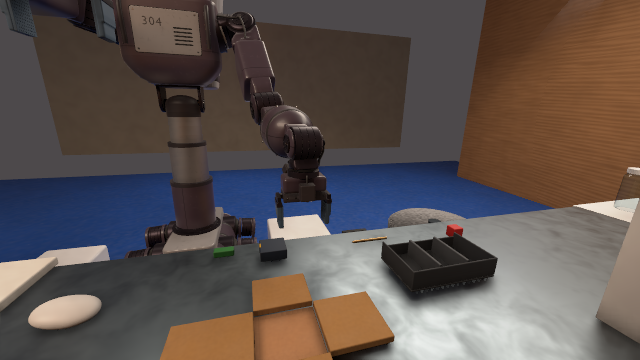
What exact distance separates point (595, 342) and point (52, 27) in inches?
317.09

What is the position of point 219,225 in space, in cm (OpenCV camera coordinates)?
(-44.9, 20.3, 115.4)

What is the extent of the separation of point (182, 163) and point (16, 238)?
7.934 feet

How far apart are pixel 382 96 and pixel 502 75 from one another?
151.15 inches

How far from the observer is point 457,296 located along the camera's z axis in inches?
19.03

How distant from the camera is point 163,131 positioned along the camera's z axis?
6.074 m

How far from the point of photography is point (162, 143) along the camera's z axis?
613.5cm

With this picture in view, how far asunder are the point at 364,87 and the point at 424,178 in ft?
12.316

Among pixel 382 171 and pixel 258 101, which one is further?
pixel 382 171

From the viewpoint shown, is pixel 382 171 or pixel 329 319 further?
pixel 382 171

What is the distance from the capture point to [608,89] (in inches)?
101.98

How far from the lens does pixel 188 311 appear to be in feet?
1.431

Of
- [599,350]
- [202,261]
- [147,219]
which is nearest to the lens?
[599,350]

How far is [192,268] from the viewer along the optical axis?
55.1 cm

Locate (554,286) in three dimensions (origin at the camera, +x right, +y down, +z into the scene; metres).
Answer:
(0.469, 0.213, 0.516)

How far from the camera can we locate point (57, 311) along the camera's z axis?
0.399m

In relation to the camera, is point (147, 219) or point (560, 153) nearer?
point (147, 219)

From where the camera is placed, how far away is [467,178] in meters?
4.328

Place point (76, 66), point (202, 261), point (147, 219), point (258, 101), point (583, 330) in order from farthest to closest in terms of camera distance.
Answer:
point (76, 66) > point (147, 219) > point (258, 101) > point (202, 261) > point (583, 330)

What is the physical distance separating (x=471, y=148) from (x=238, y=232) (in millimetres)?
4170

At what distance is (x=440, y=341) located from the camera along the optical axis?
1.276 feet

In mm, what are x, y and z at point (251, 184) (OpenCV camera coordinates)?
(-1014, 67, 3826)

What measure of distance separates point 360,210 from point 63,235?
9.130 feet
